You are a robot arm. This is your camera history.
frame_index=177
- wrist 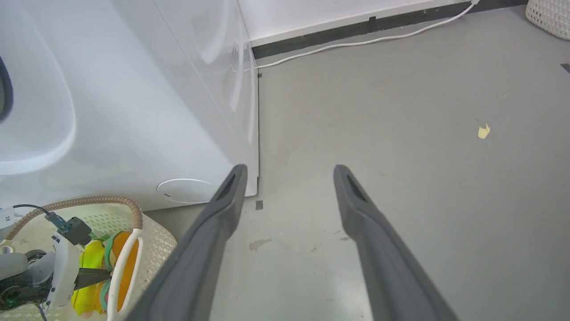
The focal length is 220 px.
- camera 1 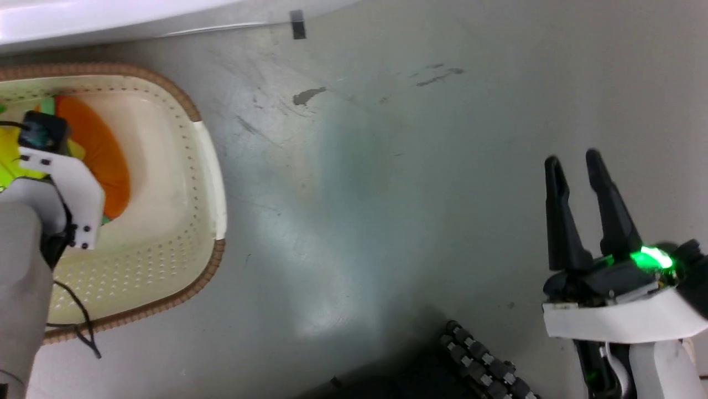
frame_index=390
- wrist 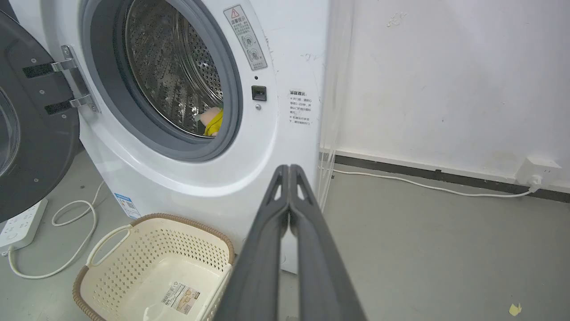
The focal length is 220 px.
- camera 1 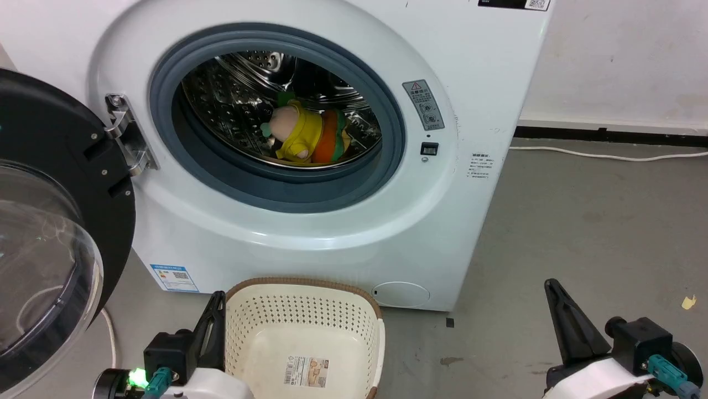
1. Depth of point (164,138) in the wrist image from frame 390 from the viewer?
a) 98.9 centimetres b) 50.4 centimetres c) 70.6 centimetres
b
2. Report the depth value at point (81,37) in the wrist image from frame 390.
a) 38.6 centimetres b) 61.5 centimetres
a
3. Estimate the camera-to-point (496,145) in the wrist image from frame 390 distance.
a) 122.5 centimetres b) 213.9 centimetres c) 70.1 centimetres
c
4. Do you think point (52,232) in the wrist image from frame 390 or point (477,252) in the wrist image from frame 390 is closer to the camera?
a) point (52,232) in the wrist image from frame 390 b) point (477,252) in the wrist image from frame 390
b
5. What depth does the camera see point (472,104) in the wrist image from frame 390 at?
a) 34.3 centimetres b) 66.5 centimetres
b
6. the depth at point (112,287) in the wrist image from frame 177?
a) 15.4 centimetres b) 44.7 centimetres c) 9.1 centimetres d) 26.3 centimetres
d
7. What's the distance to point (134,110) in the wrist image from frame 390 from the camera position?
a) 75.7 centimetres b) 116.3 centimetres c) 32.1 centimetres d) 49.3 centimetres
d
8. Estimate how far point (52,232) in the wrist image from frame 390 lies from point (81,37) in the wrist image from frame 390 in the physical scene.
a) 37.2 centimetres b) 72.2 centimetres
b
